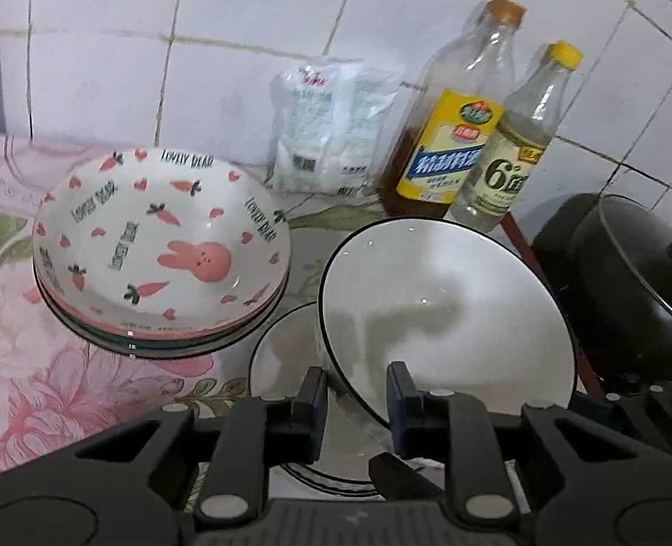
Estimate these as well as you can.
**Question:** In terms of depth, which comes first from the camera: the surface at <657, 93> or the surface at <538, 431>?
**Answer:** the surface at <538, 431>

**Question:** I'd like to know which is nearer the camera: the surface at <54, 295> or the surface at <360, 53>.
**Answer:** the surface at <54, 295>

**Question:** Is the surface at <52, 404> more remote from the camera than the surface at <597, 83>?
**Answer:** no

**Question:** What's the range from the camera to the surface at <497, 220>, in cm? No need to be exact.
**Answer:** 53 centimeters

